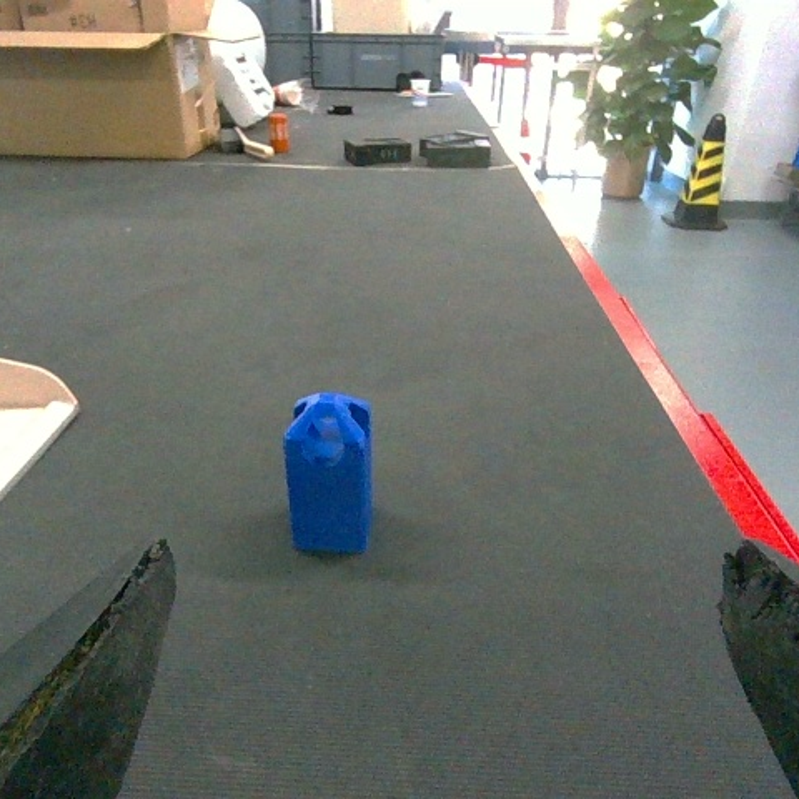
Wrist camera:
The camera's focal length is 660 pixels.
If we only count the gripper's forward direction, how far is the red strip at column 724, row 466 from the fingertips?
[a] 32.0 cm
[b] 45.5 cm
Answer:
[a]
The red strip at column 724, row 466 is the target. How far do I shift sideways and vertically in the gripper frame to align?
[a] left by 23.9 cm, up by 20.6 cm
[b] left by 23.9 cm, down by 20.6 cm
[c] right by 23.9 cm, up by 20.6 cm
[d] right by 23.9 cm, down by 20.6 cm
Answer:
[d]
